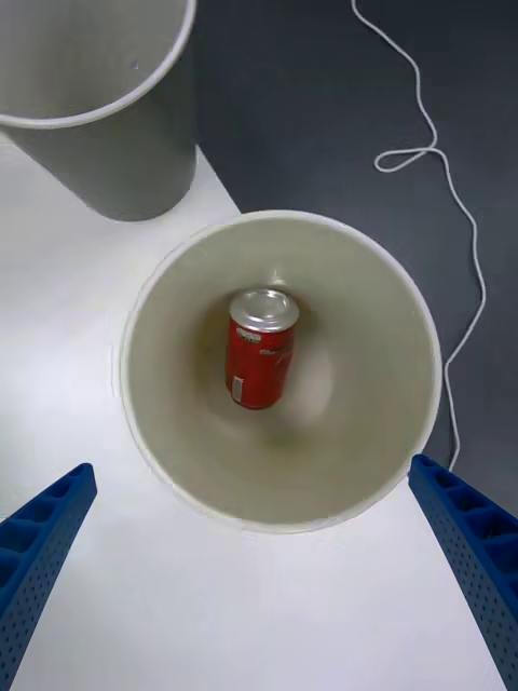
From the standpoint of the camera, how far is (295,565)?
1.617ft

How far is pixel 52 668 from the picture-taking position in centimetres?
46.2

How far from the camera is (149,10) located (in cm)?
37.4

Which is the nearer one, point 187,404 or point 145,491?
point 187,404

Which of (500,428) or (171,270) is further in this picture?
(500,428)

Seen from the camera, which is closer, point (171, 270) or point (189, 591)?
point (171, 270)

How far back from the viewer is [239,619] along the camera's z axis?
48.1 centimetres

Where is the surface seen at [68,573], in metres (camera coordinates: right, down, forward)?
(-0.211, 0.256, 0.477)

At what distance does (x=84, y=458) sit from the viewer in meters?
0.495

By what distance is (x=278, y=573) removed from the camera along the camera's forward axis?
1.609 feet

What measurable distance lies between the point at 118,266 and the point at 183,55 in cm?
26.7

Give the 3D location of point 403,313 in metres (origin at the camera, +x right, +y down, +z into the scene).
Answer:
(0.103, -0.024, 0.295)

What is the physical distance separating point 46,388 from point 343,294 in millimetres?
369

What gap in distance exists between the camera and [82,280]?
51.9cm

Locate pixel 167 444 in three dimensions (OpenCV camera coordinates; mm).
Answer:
(-60, 66, 292)

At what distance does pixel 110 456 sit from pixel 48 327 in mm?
173

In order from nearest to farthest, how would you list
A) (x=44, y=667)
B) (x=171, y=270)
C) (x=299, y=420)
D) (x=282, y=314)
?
(x=171, y=270), (x=282, y=314), (x=299, y=420), (x=44, y=667)

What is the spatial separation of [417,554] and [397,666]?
0.127 m

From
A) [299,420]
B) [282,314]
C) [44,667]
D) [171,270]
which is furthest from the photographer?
[44,667]

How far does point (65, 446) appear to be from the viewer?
49.6cm

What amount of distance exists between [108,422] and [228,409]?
17.3 centimetres

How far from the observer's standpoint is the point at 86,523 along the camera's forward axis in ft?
1.593

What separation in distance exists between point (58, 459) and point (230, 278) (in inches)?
12.56
